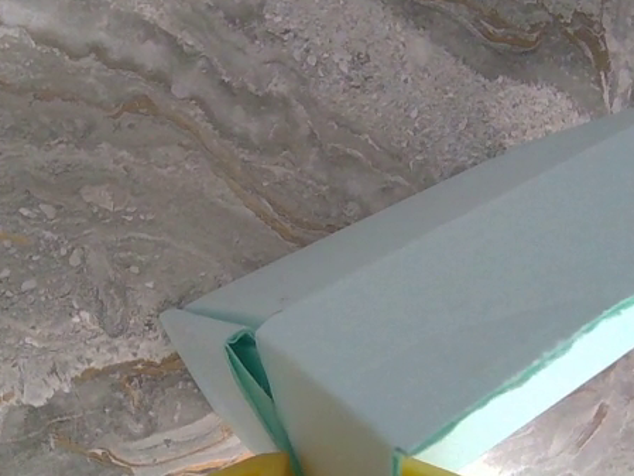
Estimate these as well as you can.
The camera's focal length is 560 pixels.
Query: which one closer to camera, the spot at (357, 14) or the spot at (64, 238)?
Result: spot at (64, 238)
Query: How far away does the spot at (93, 294) sit from the point where this was shot? Measure in inches. Just the number.
Result: 6.9
Query: What distance is the spot at (163, 353) from the camera at? Measure in inches. Just the number.
Result: 7.1
